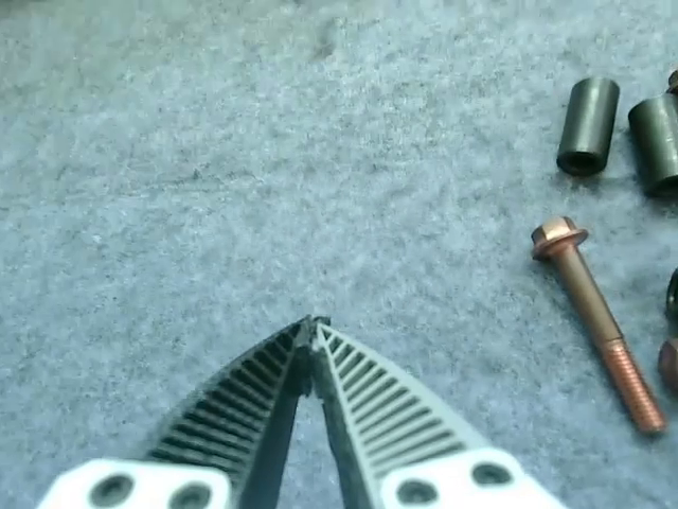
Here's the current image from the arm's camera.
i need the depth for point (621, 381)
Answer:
Depth: 15.6 centimeters.
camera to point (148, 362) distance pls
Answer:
21.4 centimeters or so.
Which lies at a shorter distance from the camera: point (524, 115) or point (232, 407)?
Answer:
Point (232, 407), I think.
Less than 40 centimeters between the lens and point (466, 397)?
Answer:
Yes
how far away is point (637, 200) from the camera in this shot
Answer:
The camera is 18.1 centimeters from point (637, 200).
